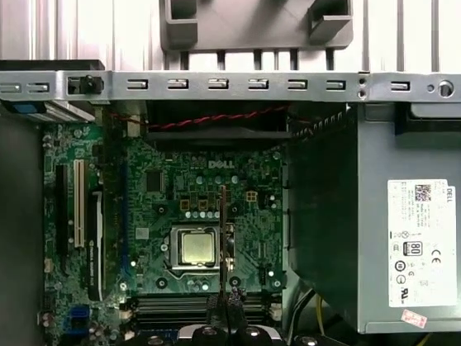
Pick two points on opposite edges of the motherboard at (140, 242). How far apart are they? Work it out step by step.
Actual span ≈ 24.2 cm
Opposite edges: (44, 244), (282, 241)
Span in the image = √((282 - 44)² + (244 - 241)²) = 238 px
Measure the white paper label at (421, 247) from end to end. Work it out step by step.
Actual span ≈ 7.7 cm
Opposite edges: (421, 180), (422, 306)
Span in the image = √((422 - 421)² + (306 - 180)²) = 126 px
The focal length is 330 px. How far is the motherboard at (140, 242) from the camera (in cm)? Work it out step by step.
Depth = focal length · actual span / span in the image = 330 · 24.2 / 238 = 33.6 cm
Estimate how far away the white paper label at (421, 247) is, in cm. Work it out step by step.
Depth = focal length · actual span / span in the image = 330 · 7.7 / 126 = 20.2 cm
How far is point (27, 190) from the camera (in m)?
0.306
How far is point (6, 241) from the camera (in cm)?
25.8
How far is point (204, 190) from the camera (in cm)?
33.6
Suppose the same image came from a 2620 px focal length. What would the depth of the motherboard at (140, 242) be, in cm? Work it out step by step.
Depth = focal length · actual span / span in the image = 2620 · 24.2 / 238 = 266.4 cm
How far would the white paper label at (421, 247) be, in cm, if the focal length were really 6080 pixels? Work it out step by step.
Depth = focal length · actual span / span in the image = 6080 · 7.7 / 126 = 371.6 cm
